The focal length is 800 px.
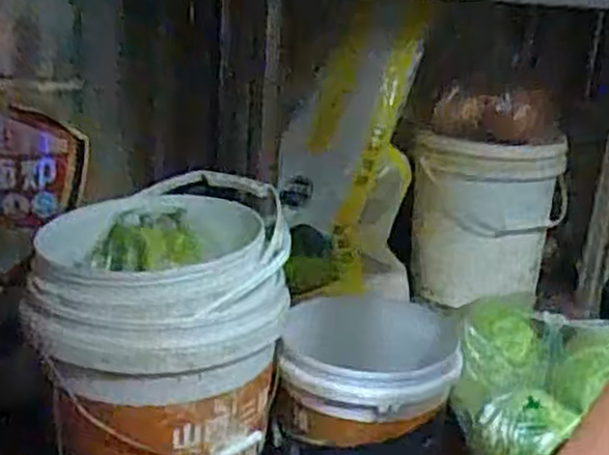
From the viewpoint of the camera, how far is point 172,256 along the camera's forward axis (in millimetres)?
985

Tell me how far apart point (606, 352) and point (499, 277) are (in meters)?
0.35

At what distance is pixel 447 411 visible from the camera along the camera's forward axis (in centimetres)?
113.4

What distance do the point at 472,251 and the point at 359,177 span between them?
0.918 feet

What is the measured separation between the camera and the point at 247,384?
3.225 feet

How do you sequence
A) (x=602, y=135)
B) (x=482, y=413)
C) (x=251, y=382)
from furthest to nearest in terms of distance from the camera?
(x=602, y=135) > (x=482, y=413) > (x=251, y=382)

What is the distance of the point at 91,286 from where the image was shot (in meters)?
0.88

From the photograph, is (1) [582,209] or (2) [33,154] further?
(1) [582,209]

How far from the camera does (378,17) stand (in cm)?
122.4

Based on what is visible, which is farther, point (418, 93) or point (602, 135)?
point (602, 135)

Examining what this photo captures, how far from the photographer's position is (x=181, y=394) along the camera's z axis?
0.91m

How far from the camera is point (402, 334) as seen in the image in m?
1.26

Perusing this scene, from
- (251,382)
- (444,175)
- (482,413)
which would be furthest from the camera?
(444,175)

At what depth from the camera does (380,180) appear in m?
1.34

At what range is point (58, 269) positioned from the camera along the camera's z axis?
904 mm

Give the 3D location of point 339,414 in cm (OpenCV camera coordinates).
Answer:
(4.8, 24.8, 106.7)

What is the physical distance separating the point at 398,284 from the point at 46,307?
25.42 inches

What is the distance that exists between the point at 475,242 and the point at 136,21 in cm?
69.7

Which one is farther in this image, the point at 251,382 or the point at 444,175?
the point at 444,175

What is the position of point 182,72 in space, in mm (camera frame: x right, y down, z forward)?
(-187, -241, 1265)

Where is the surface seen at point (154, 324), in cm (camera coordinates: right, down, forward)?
(-16.0, 10.5, 88.0)

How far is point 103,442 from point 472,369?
1.736 ft

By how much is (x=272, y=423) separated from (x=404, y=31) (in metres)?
0.64
